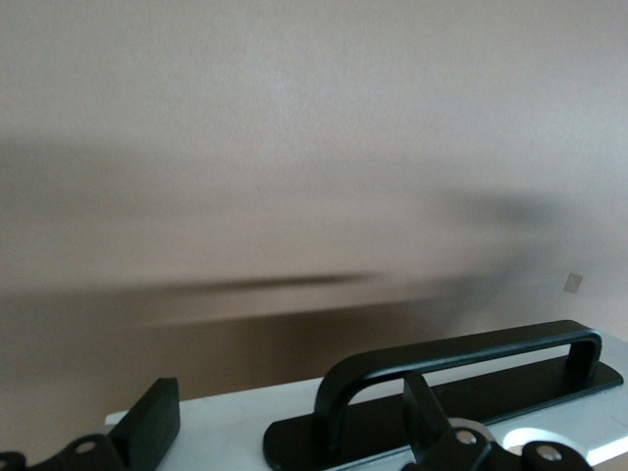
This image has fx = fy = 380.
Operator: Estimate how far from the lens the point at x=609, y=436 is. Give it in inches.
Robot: 6.8 in, roughly.
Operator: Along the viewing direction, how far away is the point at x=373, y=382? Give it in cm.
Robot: Maybe 15.2 cm.
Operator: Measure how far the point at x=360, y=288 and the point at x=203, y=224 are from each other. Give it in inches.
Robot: The distance is about 5.8 in.
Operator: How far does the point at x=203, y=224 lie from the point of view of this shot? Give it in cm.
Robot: Maybe 25.8 cm.
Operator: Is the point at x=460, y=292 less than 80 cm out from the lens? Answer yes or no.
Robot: Yes.
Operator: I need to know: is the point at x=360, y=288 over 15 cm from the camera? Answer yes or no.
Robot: Yes.
